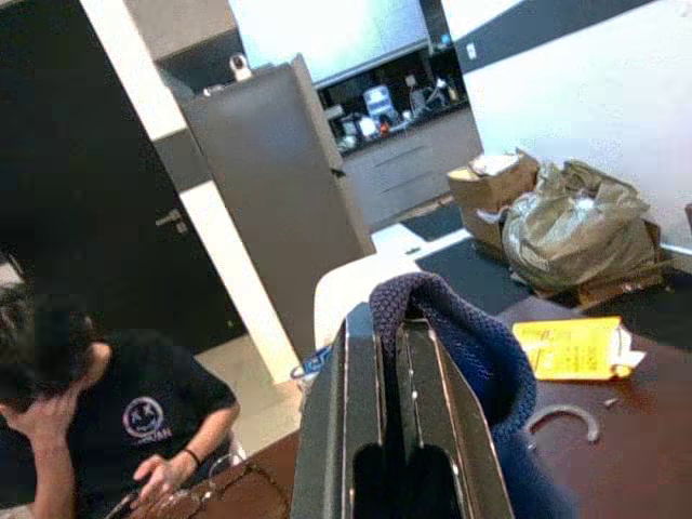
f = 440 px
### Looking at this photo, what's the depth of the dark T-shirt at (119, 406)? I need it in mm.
888 mm

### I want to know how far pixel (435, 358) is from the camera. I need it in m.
0.077 m

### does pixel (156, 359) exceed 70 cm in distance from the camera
yes

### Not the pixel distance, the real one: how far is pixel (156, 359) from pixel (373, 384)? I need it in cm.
98.0 cm

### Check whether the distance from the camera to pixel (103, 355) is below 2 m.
yes

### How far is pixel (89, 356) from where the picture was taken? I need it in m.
0.806 m

